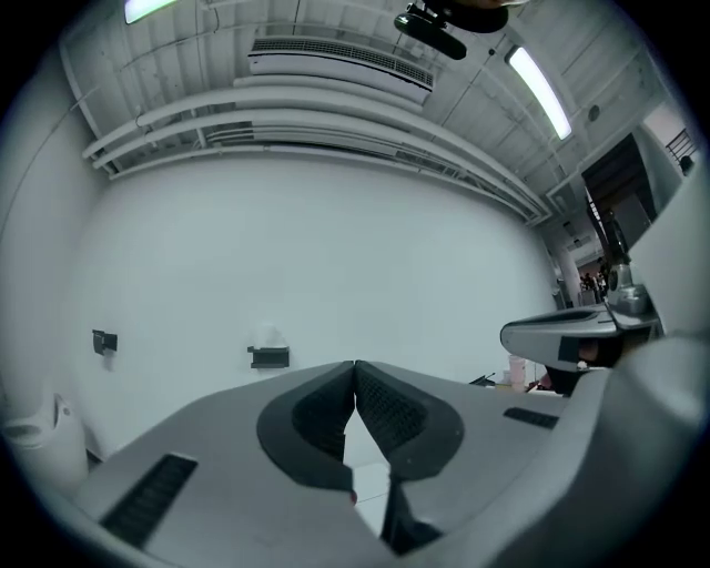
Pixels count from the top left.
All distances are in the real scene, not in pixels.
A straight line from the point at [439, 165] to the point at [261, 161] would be 172.0 cm long.
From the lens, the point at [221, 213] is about 85.4 cm away.
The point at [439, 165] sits 144.8 cm from the camera.
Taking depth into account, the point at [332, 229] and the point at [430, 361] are 100.3 cm apart.
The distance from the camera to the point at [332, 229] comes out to 100.6 cm.
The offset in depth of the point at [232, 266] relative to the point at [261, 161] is -28.5 cm.
